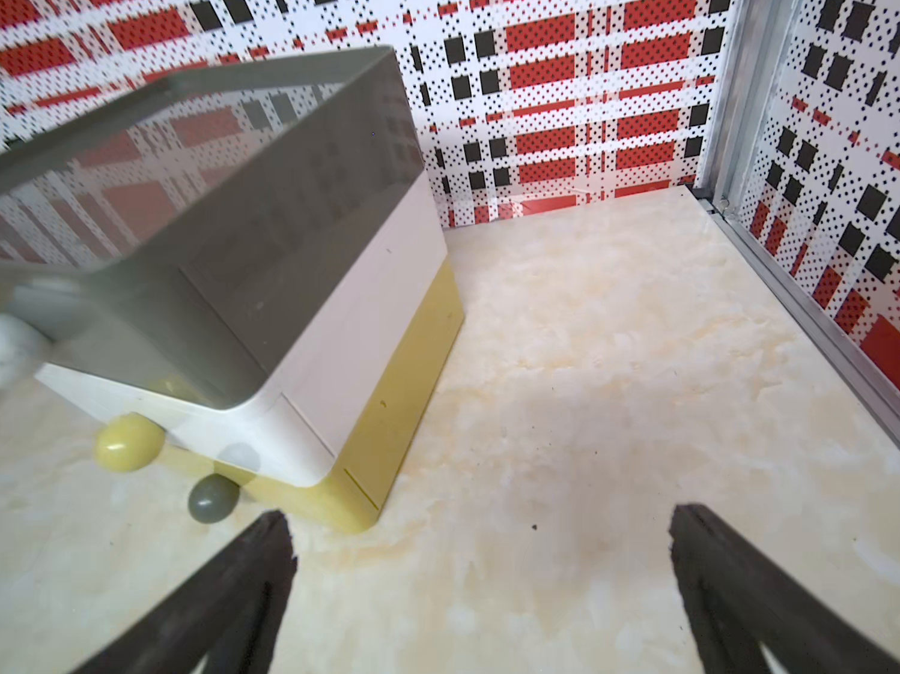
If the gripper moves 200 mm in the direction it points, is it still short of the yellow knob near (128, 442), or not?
No
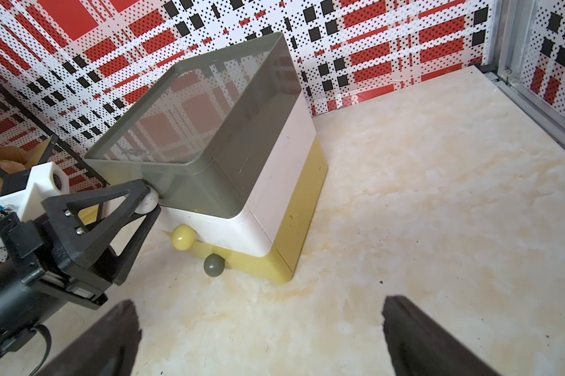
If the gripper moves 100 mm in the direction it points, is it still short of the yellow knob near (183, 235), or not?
Yes
